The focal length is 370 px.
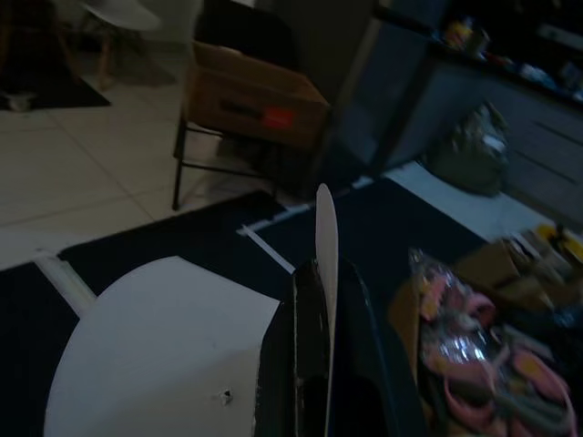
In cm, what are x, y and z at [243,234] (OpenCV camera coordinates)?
(-18.1, 7.6, 138.9)

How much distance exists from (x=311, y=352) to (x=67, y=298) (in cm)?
109.1

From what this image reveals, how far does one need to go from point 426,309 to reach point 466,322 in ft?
0.303

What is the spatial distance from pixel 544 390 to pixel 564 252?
0.824m

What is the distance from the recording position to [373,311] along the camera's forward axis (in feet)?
0.253

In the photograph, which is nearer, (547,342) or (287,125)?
(547,342)

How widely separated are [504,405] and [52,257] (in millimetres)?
1147

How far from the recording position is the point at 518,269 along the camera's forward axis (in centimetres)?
123.8

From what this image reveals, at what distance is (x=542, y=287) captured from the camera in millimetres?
1118

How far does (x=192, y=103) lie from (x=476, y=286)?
94.0 cm

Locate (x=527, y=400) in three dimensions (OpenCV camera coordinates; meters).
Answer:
(0.422, 0.334, 0.669)

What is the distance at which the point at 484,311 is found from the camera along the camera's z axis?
883 millimetres

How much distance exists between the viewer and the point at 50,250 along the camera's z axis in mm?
1075

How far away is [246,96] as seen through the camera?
3.632ft

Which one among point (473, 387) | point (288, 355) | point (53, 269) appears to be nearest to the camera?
point (288, 355)

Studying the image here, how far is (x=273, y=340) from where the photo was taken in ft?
0.239

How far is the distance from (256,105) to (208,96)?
0.144 m

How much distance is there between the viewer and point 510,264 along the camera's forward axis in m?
1.247

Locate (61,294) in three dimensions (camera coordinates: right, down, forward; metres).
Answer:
(-0.603, 0.210, 0.971)

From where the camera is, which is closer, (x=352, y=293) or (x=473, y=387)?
(x=352, y=293)

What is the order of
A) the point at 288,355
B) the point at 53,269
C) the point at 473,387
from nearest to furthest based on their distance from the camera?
the point at 288,355, the point at 473,387, the point at 53,269

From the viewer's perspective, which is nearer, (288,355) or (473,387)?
(288,355)

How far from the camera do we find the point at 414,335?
79.8 cm
